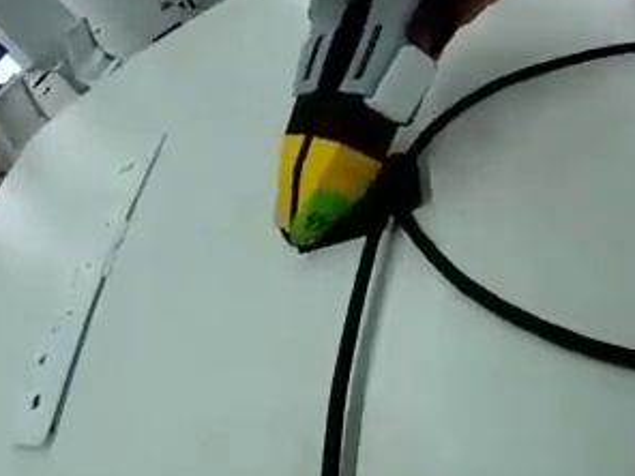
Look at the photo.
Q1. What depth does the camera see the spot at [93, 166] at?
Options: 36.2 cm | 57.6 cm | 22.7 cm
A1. 36.2 cm

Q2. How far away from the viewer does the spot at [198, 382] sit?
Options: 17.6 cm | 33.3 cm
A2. 17.6 cm

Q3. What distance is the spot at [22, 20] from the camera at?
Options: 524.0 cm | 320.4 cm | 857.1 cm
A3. 320.4 cm

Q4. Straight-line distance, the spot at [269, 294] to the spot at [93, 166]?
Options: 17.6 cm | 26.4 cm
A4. 26.4 cm

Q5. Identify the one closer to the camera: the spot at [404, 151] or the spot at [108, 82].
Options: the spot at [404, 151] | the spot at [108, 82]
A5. the spot at [404, 151]

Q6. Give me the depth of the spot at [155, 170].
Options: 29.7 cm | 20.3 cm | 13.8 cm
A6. 29.7 cm

